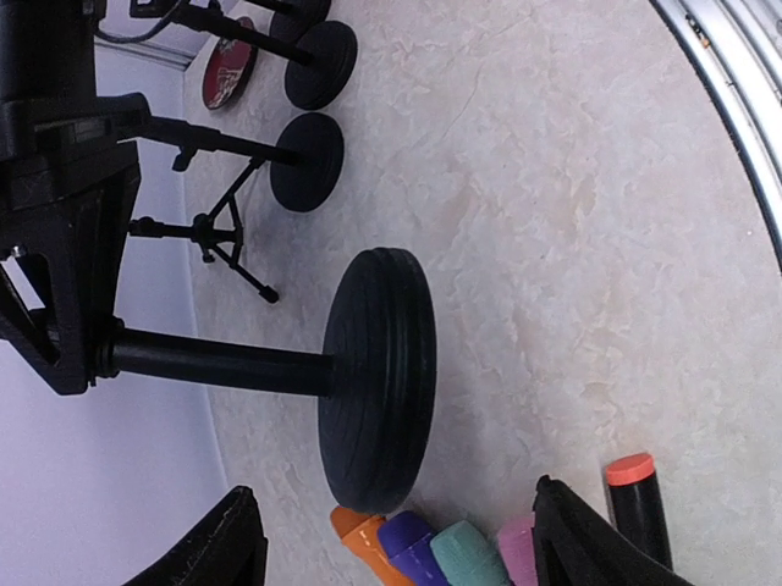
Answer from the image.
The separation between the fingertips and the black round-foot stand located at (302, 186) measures 40.1 cm.
